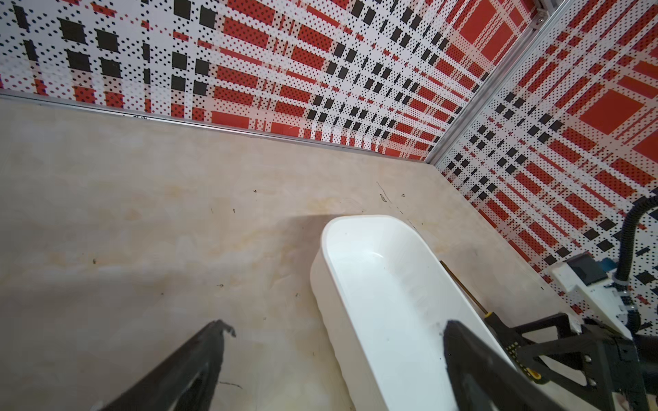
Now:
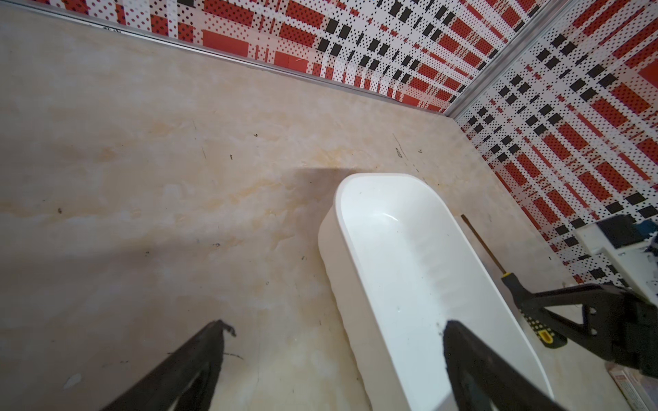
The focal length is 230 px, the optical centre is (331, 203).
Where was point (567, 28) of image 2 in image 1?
[514, 87]
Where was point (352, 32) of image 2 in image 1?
[335, 103]
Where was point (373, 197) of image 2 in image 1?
[358, 237]
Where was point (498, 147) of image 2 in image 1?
[477, 187]
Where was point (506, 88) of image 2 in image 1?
[475, 137]
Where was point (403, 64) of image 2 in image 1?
[381, 123]
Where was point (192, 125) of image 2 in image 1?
[202, 186]
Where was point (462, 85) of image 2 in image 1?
[436, 137]
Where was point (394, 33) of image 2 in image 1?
[370, 101]
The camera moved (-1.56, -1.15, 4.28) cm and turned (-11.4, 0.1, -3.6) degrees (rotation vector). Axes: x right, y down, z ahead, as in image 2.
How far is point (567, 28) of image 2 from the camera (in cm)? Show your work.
In image 1: (514, 87)
Lens distortion: small, but non-square pixels can throw off triangulation
Estimated depth ~ 55.4 cm
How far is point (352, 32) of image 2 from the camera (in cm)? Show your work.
In image 1: (335, 103)
Lens distortion: small, but non-square pixels can throw off triangulation
Estimated depth ~ 45.6 cm
